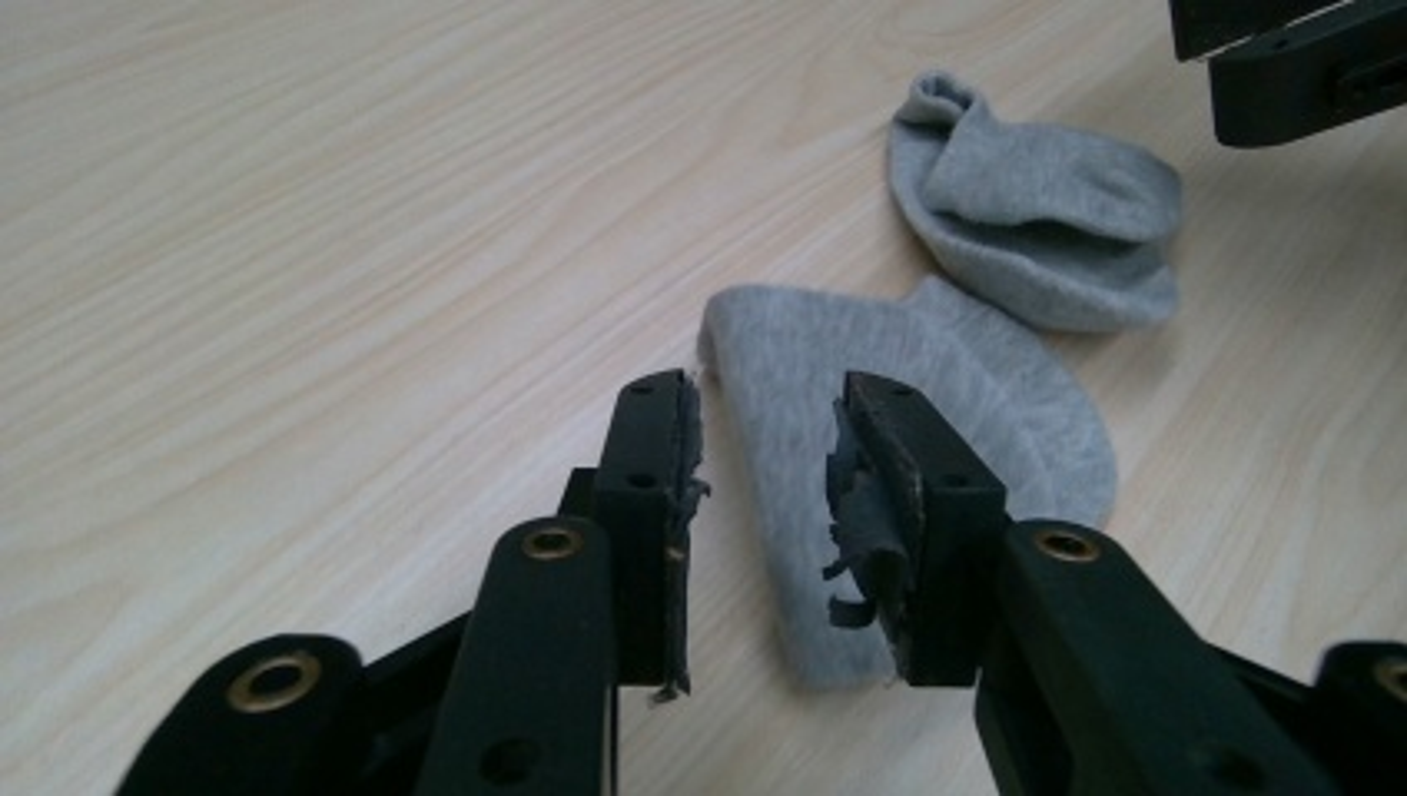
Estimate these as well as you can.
<question>How long is the grey sock @ 1036,203 from one end to the other, in mm? A rough figure will do.</question>
<answer>around 82 millimeters</answer>
